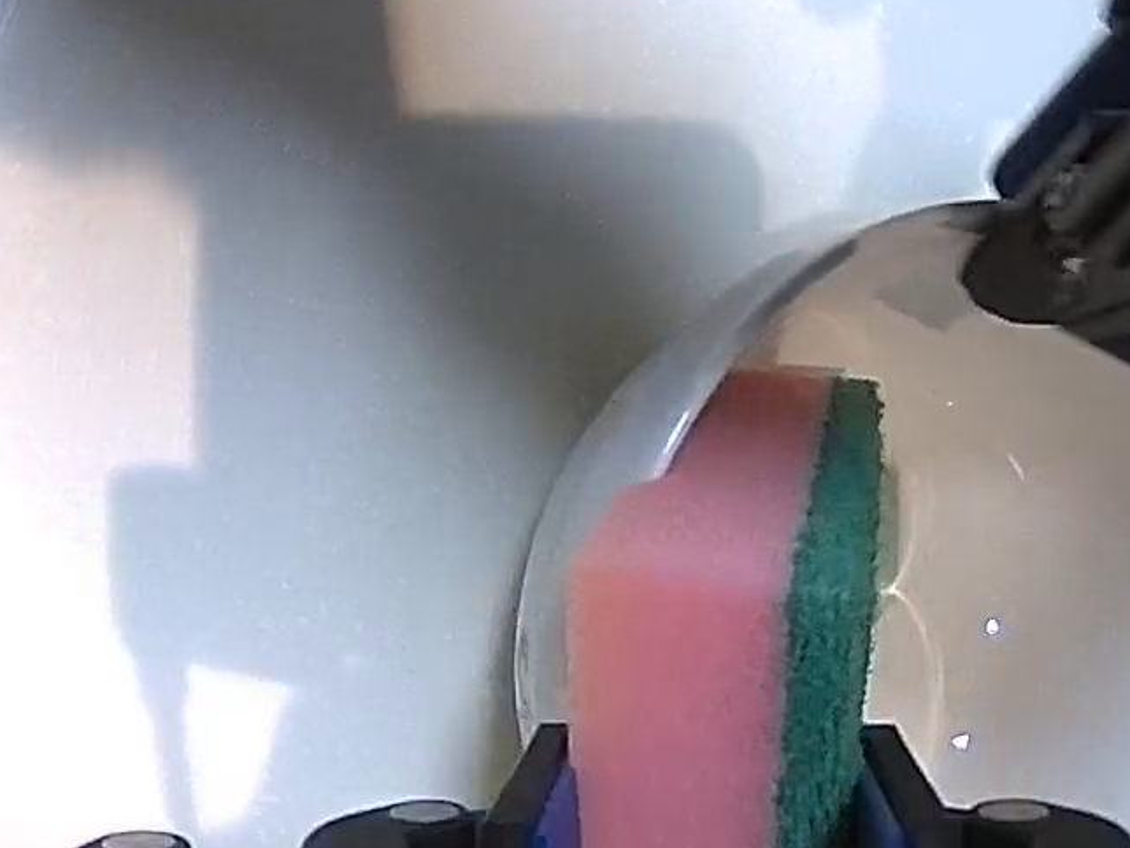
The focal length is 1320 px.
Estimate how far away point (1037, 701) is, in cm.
28.2
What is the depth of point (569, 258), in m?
0.246
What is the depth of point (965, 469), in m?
0.276
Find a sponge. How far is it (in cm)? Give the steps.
Pixel: (729, 583)
Edge pixels: (570, 704), (858, 732)
Size in pixels = √((858 - 570)² + (732 - 704)²) = 289 px
Physical size ≈ 2.8 cm
Depth = focal length × physical size / size in pixels = 1320 × 2.8 / 289 = 12.8 cm
